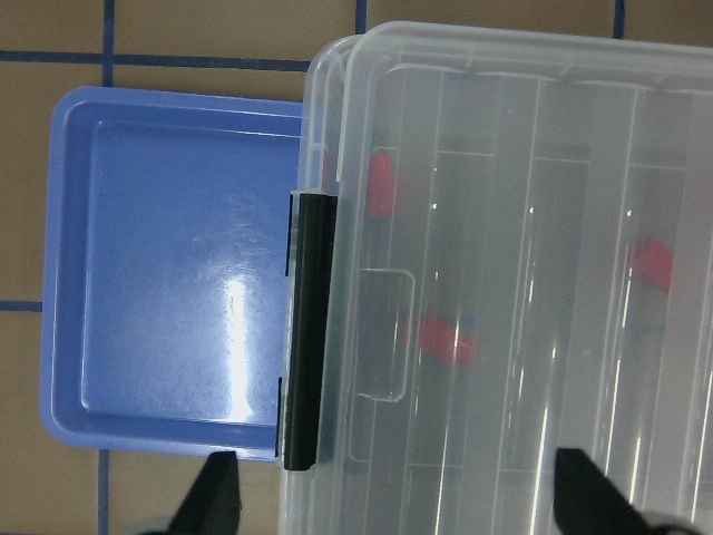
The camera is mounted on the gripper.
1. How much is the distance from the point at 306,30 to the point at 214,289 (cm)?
26.0 centimeters.
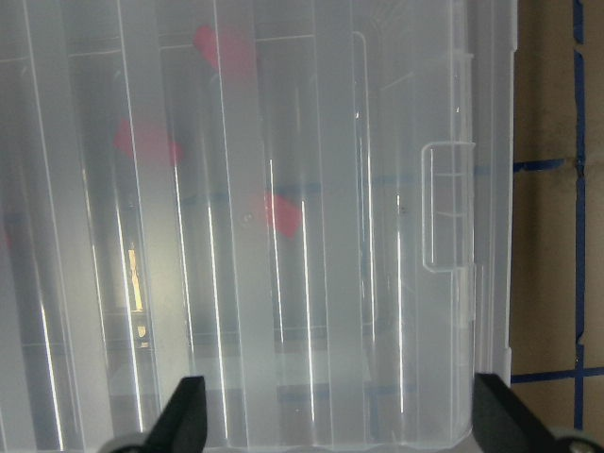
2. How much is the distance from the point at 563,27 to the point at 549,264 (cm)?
24.4 centimeters.
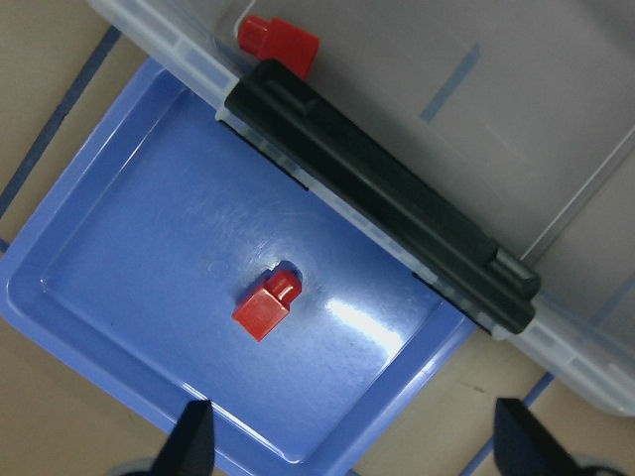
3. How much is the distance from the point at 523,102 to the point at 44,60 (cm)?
38.3 centimeters.
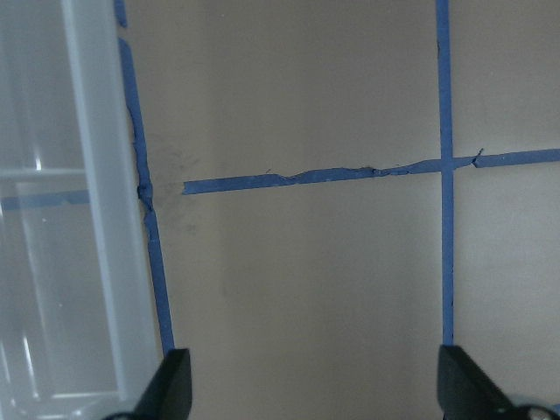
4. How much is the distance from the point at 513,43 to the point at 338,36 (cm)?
13.6 centimeters.
